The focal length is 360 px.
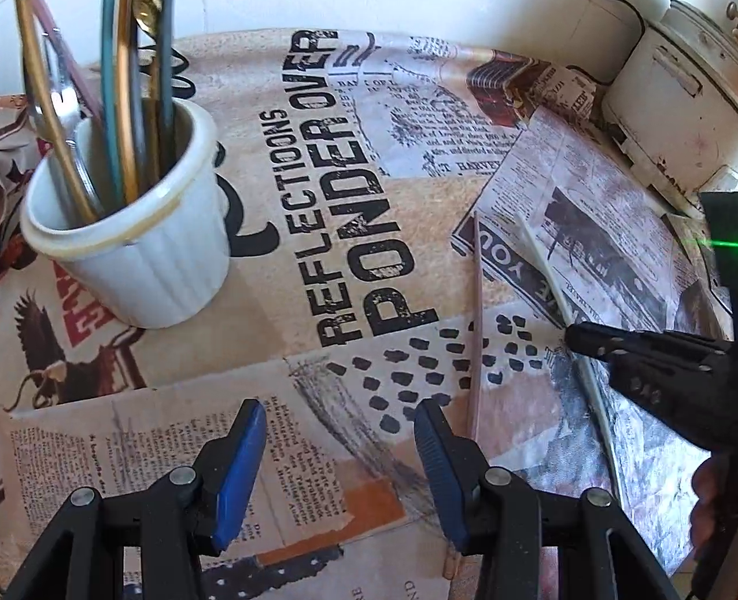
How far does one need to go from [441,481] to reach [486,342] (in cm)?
13.4

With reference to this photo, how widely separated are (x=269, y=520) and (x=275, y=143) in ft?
0.826

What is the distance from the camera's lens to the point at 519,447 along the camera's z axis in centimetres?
18.3

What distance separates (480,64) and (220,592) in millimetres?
503

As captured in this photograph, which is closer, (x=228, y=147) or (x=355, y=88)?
(x=228, y=147)

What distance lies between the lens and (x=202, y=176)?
0.116 m

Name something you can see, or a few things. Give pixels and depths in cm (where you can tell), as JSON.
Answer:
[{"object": "white ribbed cup", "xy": [139, 228], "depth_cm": 9.8}, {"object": "white appliance", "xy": [688, 107]}]

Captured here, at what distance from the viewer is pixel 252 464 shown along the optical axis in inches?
3.68

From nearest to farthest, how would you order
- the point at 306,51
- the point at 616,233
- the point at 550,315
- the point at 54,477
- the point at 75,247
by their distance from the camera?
the point at 75,247 < the point at 54,477 < the point at 550,315 < the point at 306,51 < the point at 616,233

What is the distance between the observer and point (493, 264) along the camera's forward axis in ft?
0.774

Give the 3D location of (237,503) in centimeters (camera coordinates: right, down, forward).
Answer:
(-3.2, 5.1, 7.4)

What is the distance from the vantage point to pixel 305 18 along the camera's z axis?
247 mm

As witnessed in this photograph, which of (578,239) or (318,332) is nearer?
(318,332)

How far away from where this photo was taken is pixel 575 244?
265 millimetres

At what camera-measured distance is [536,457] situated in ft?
0.598

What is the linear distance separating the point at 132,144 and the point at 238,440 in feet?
0.454

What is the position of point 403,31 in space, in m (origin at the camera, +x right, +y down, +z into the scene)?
(0.041, -0.277, 0.290)

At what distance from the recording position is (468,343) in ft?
0.672
